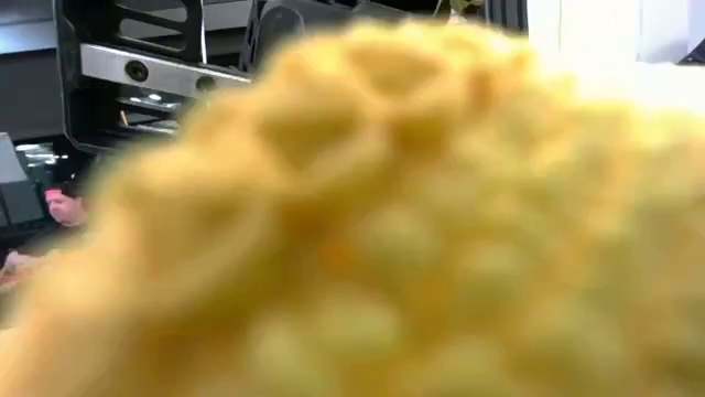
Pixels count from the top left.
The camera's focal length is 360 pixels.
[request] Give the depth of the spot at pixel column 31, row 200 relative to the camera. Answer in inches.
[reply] Around 108.5 in.
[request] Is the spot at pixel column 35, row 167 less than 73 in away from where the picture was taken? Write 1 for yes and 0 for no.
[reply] 0
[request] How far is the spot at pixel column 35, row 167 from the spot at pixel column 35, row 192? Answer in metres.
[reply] ~0.198 m
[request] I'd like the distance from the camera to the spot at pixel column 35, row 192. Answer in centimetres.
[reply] 276.3 cm from the camera.
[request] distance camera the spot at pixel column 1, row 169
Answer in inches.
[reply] Depth: 105.5 in.
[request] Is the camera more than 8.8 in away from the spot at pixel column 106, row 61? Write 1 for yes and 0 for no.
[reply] 0
